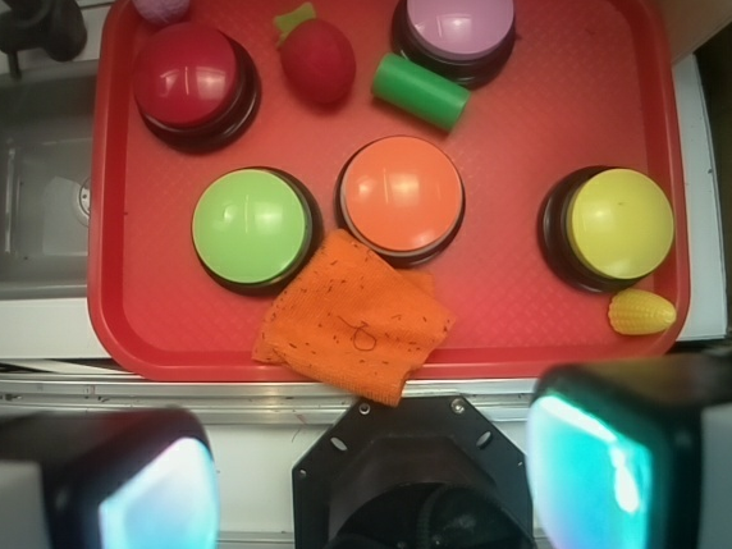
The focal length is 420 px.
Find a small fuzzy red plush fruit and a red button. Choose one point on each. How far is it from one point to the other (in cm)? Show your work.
Small fuzzy red plush fruit: pixel (316, 60), depth ≈ 26.4 cm
Red button: pixel (186, 76), depth ≈ 26.2 cm
Difference in the image plane ≈ 8.4 cm
Depth difference = 26.4 - 26.2 = 0.2 cm
Straight-line distance = sqrt(difference in the image plane^2 + depth difference^2) = sqrt(8.4^2 + 0.2^2) = 8.4 cm
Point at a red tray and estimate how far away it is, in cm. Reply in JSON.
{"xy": [522, 99], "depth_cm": 30.1}
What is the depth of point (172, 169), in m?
0.29
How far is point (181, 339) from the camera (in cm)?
28.5
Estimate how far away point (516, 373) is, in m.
0.28
